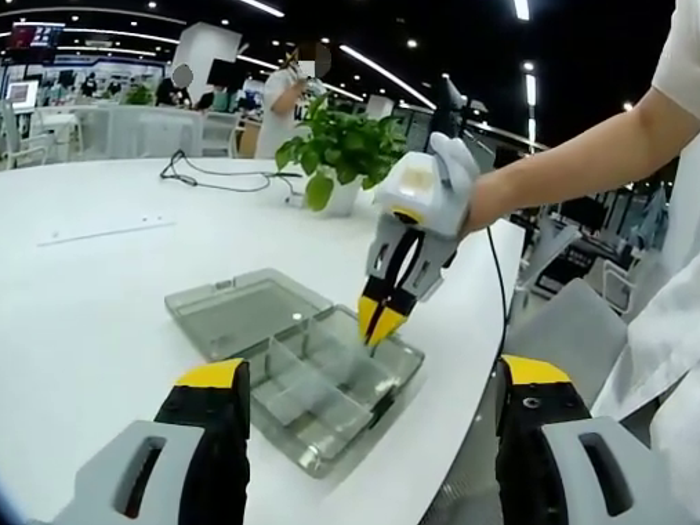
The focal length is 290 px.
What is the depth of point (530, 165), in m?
0.27
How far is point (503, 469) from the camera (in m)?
0.06
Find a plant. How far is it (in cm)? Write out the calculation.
Position in the image: (352, 145)
Edge pixels: (305, 194), (366, 117)
Apparent span = √((366 − 305)² + (194 − 117)²) = 98 px
Actual span ≈ 24.9 cm
Distance from the camera = focal length × actual span / apparent span = 290 × 24.9 / 98 = 73.7 cm
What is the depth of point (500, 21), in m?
2.68
